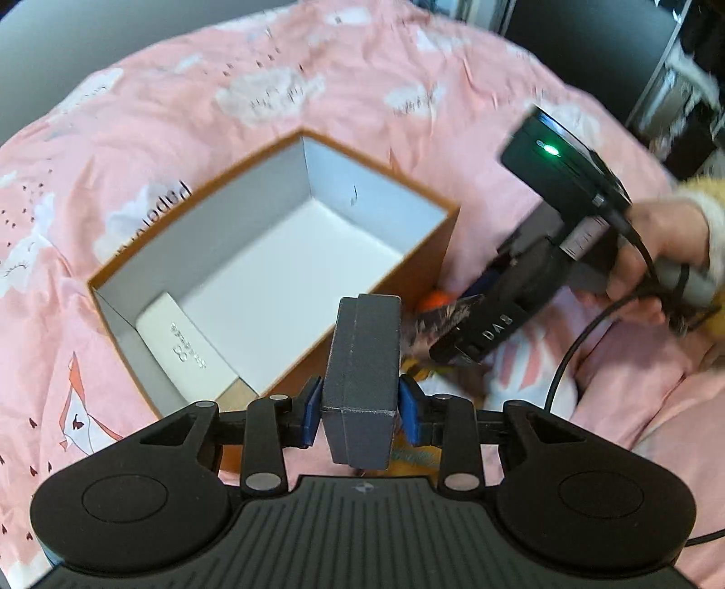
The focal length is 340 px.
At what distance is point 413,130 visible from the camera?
497 mm

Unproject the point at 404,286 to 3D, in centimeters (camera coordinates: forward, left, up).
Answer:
(28.9, -3.5, 1.4)

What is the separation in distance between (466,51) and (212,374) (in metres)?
0.888

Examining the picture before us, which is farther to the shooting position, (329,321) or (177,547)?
(329,321)

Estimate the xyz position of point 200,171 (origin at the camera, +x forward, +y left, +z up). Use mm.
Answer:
(389, 218, 174)

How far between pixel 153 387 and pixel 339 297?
0.722 ft

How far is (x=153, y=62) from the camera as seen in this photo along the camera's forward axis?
0.618 m

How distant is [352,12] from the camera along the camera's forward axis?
79.5 centimetres

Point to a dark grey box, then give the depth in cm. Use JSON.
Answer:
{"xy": [362, 362], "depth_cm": 13.3}

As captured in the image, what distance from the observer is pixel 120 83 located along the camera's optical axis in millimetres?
569

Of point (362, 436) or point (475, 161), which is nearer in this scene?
point (362, 436)

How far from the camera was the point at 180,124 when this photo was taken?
0.395 meters

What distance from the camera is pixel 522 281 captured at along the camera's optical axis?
179 mm

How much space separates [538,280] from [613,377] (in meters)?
0.152

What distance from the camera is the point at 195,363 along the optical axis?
299mm

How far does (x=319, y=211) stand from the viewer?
0.440 m

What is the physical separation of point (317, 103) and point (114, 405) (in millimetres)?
550

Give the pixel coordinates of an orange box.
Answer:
[421, 267]

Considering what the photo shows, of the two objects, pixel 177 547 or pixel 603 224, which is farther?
pixel 603 224
